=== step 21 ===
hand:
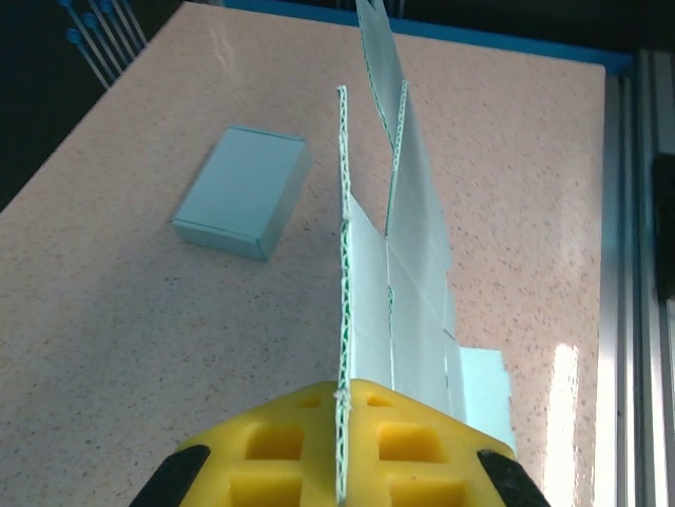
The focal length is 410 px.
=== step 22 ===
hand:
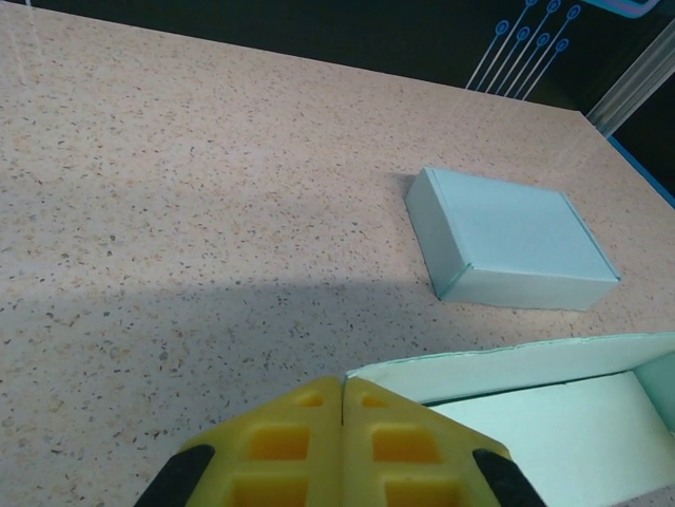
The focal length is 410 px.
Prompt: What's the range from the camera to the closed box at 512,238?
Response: ~312 millimetres

